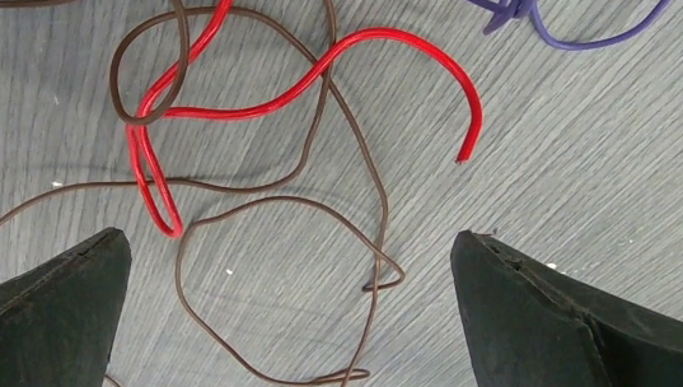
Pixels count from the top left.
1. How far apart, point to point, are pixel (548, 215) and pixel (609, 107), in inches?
Best guess: 2 inches.
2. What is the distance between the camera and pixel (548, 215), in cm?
Its depth is about 21 centimeters.
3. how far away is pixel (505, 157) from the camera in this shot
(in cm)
It's 18 centimeters away.
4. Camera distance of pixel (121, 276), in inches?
5 inches.
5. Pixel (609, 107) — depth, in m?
Looks like 0.17 meters.
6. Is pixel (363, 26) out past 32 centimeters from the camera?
No.
